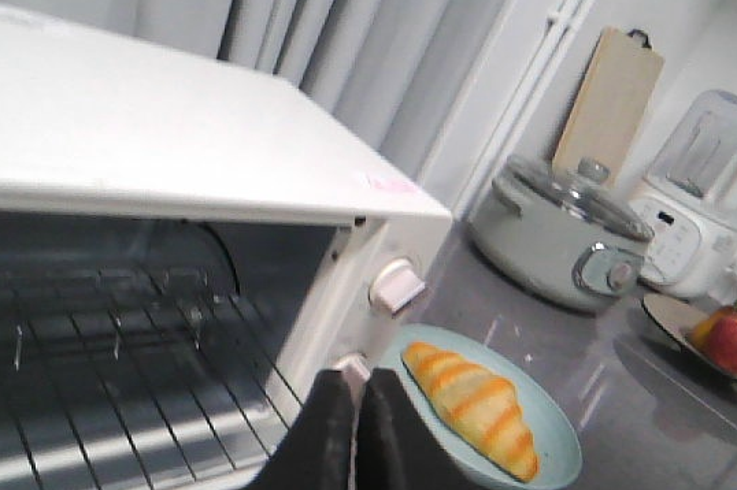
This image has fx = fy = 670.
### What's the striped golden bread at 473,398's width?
6.2 cm

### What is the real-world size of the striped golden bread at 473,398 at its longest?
14.2 cm

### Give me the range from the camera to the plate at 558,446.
61.8 cm

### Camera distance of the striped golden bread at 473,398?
57.2 cm

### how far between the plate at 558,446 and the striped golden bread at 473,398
11.1 cm

